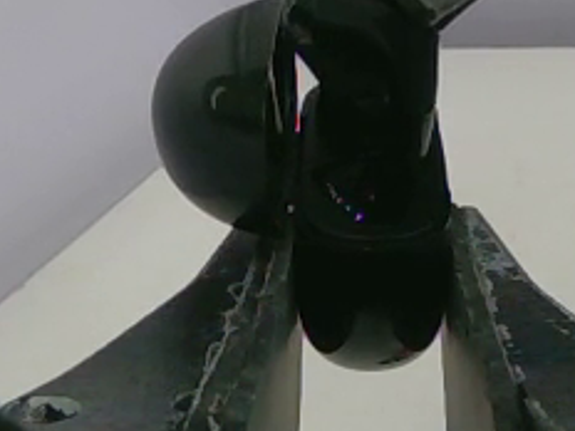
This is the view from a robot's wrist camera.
What's the depth of the dark glossy earbud located at (216, 110) in this frame? No need to be exact. Its depth is about 12 cm.
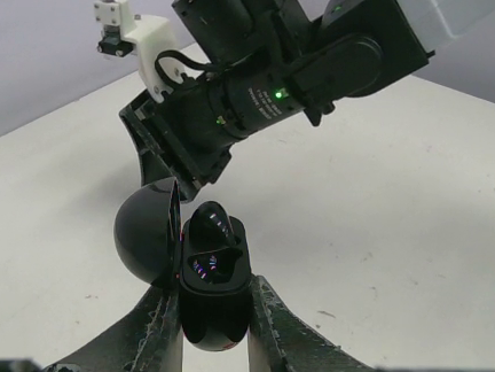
What's the depth of the dark glossy earbud located at (149, 218) in this frame? No need to be exact. Its depth is about 12 cm.
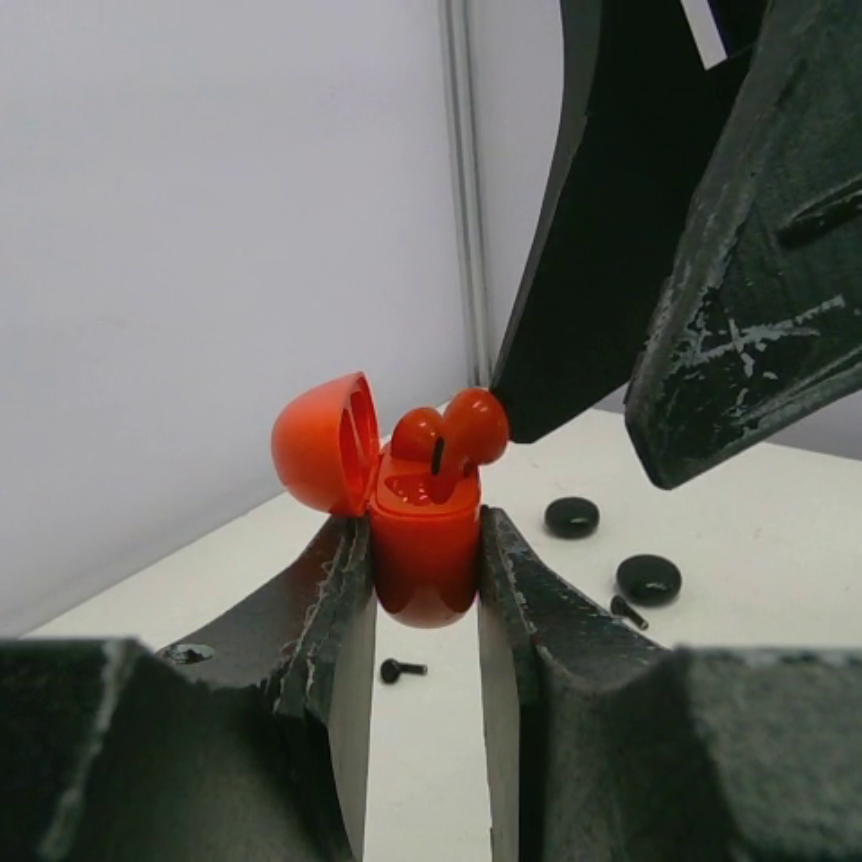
What's the depth of the lid in this frame? No need to be exact. Its depth is about 12 cm.
